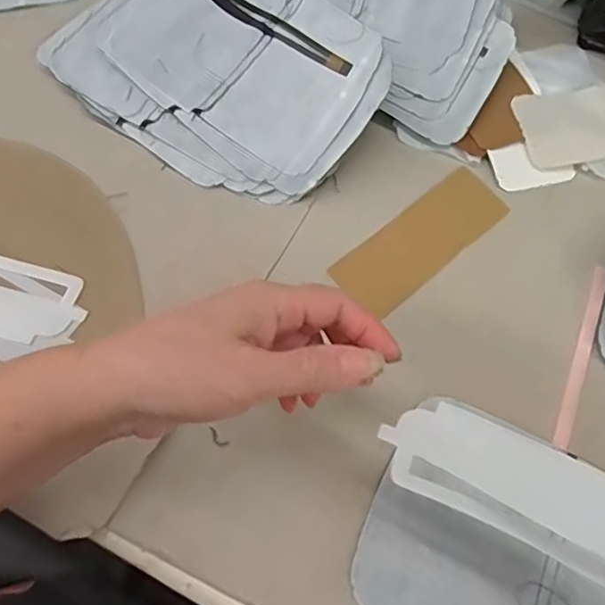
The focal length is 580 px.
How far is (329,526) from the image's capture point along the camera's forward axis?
361 mm

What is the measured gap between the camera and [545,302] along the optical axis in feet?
1.377

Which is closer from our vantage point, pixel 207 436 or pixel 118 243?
pixel 207 436

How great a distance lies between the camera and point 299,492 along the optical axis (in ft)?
1.205

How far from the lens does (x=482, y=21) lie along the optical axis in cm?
45.2

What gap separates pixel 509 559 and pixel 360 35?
0.357 m

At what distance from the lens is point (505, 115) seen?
0.455 meters

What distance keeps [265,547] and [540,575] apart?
157 mm

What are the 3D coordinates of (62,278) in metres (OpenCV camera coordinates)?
(-0.160, -0.018, 0.397)

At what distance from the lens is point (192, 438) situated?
0.369 meters

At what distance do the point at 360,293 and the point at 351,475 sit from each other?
118 millimetres

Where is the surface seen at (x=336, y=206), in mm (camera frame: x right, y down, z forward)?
(26, -73, 435)

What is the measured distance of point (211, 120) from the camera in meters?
0.428

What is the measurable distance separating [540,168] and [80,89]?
1.209ft

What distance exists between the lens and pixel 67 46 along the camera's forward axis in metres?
0.451

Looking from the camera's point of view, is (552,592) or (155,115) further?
(155,115)

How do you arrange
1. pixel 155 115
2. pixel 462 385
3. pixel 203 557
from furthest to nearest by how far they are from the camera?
pixel 155 115 → pixel 462 385 → pixel 203 557

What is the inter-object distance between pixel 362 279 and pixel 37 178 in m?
0.252

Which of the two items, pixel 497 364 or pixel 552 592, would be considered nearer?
pixel 552 592

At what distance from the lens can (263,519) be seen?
1.187ft

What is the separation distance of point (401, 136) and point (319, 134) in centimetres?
8.0

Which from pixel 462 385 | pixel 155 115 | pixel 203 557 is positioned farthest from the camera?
pixel 155 115

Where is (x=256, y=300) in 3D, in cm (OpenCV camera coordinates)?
(-2.1, -0.2, 27.9)
